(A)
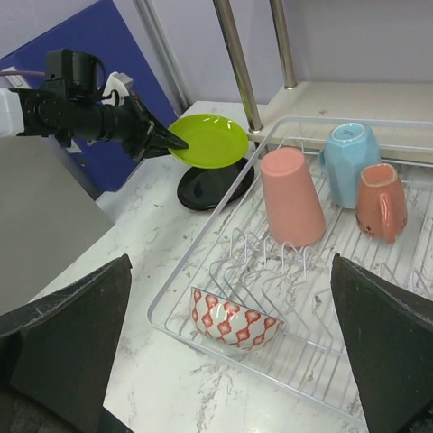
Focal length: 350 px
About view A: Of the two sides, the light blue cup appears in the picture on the right.
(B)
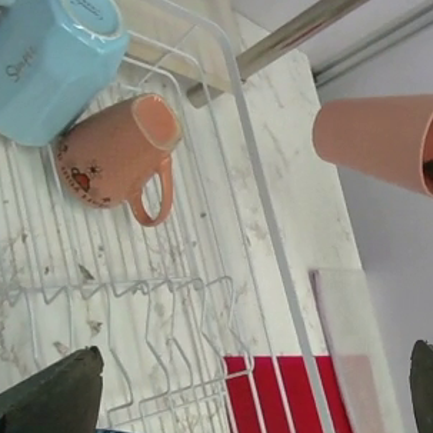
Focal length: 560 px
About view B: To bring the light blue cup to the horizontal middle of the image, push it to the right.
